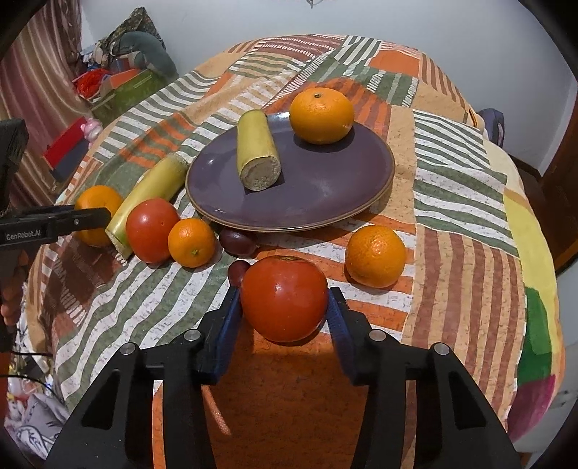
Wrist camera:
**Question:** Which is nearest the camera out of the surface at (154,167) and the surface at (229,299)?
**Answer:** the surface at (229,299)

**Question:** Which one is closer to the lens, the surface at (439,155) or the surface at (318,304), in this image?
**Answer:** the surface at (318,304)

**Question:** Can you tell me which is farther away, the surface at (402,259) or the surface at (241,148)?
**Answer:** the surface at (241,148)

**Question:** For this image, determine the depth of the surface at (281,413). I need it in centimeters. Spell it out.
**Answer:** eight centimetres

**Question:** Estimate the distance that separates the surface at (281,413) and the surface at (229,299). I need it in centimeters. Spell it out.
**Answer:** six centimetres

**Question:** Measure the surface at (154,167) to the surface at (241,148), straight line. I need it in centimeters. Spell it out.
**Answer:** nine centimetres

